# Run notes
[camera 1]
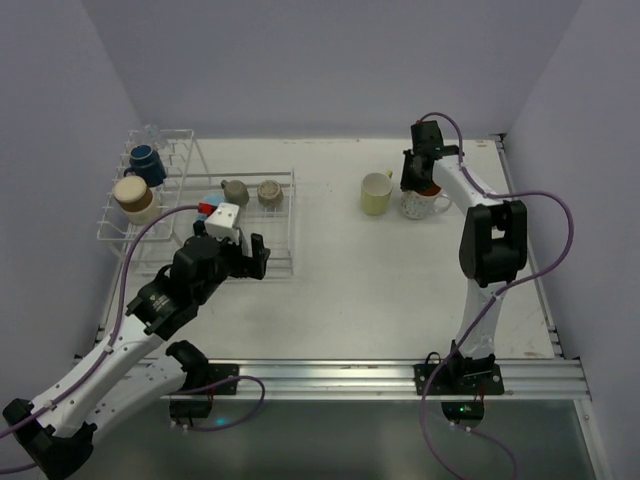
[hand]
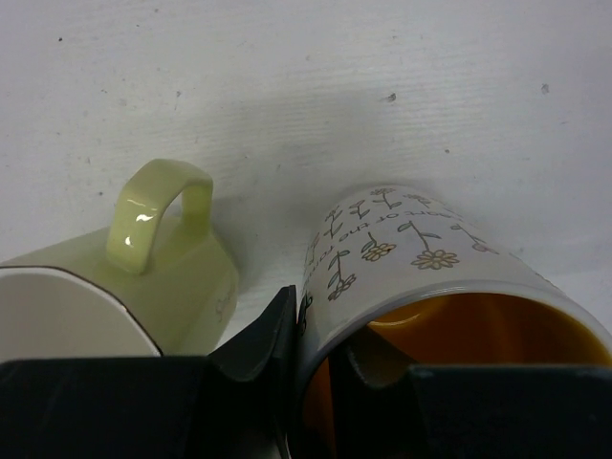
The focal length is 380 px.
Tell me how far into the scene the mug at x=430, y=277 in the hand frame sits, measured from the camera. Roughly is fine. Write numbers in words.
four inches

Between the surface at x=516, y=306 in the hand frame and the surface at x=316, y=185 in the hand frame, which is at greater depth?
the surface at x=316, y=185 in the hand frame

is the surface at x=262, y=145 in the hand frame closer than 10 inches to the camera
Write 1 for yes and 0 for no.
1

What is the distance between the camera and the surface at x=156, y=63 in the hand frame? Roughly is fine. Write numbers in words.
eight inches

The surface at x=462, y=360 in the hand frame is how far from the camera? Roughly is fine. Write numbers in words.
six inches

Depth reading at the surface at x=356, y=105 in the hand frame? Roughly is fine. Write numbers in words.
eight inches

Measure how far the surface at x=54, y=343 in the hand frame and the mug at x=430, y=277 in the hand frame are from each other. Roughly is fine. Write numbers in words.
five inches

